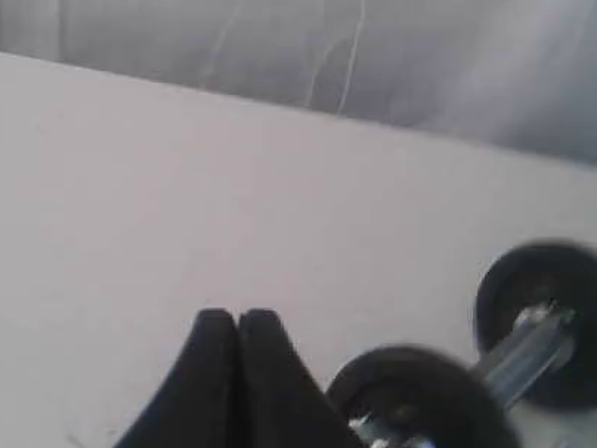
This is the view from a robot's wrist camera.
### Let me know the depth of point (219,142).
0.634 meters.

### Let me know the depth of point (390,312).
0.489 meters.

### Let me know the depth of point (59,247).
0.446 meters.

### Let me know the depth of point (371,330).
0.466 meters.

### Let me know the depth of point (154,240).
0.483 meters.

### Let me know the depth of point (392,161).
0.693 meters.

